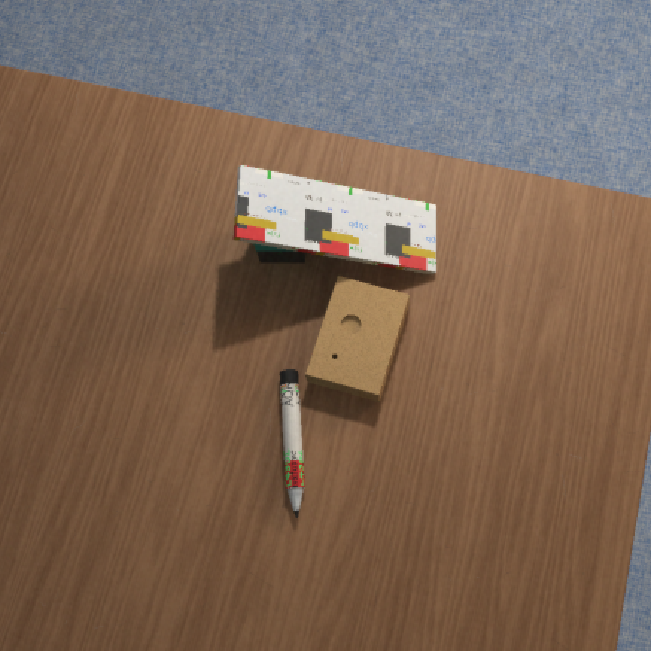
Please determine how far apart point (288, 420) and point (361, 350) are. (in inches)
approximately 3.8 inches
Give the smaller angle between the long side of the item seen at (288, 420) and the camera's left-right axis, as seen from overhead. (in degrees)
approximately 86 degrees
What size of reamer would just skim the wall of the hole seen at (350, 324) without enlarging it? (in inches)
approximately 0.8 inches
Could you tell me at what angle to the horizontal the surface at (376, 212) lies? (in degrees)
approximately 26 degrees
